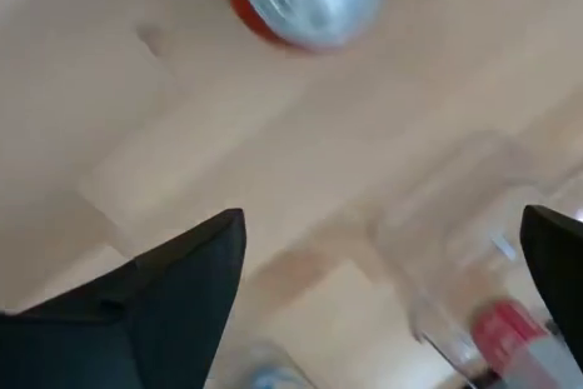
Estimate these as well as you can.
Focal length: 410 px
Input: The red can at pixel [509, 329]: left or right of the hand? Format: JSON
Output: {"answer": "right"}
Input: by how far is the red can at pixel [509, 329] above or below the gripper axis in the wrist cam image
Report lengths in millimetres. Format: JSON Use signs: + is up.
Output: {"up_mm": -224}
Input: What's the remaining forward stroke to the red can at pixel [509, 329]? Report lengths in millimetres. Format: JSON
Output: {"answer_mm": 206}
